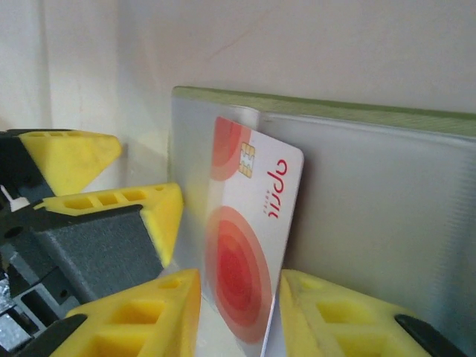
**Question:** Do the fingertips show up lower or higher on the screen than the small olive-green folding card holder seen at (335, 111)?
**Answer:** lower

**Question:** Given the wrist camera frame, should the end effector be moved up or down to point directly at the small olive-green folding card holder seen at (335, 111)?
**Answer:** up

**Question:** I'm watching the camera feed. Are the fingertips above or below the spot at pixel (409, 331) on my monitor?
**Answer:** above

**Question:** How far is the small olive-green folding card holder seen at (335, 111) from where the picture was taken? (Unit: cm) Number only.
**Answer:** 9.0

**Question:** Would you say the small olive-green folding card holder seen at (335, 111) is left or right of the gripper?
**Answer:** right

